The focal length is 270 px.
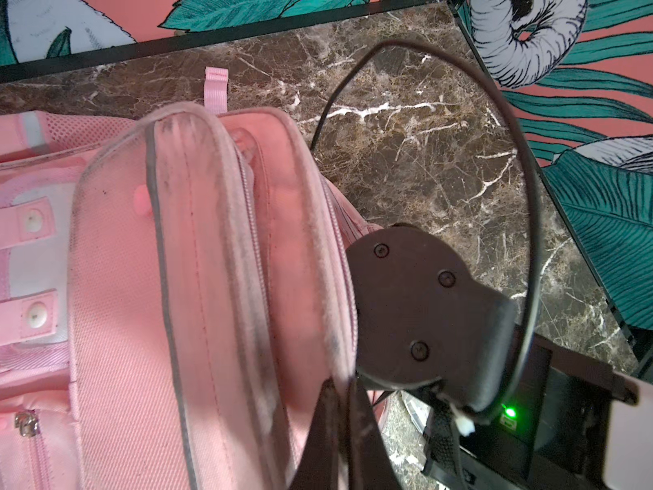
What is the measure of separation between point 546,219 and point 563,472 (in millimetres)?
464

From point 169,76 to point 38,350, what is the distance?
11.67 inches

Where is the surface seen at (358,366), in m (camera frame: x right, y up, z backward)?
(0.012, -0.041, -0.100)

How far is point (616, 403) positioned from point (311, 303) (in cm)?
14.8

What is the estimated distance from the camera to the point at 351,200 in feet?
1.22

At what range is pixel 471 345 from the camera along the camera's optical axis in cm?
9.3

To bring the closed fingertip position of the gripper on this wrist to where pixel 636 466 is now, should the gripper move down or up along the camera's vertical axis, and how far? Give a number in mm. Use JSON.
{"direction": "down", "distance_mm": 39}

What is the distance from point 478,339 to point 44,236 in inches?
10.21

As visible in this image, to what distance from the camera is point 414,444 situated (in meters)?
0.33

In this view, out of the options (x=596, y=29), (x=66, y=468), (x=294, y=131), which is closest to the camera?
(x=294, y=131)

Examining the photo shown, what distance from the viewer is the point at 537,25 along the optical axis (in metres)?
0.45

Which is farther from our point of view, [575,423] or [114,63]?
[114,63]

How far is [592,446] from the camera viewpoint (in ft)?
0.39

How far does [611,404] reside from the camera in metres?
0.12

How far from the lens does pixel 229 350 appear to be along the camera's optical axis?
0.10 meters

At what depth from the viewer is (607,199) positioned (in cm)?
46.6

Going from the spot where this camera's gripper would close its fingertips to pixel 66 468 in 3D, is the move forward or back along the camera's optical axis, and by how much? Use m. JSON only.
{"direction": "forward", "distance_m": 0.074}

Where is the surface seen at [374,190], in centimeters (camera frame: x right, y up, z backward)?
(6.8, 7.2, -38.3)

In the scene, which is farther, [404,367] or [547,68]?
[547,68]

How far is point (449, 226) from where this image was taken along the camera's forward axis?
40.5cm

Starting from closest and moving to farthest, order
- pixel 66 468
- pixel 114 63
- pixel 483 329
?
pixel 483 329, pixel 66 468, pixel 114 63

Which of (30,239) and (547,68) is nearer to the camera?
(30,239)

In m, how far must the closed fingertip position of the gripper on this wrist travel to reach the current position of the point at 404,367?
0.02

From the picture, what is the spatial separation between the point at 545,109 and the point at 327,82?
16.91 inches

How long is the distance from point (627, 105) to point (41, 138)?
744mm

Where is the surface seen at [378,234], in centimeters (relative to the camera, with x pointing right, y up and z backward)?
(2.2, 0.4, -11.4)

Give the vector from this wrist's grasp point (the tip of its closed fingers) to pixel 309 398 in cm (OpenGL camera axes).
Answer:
(-1.1, -0.1, -0.1)
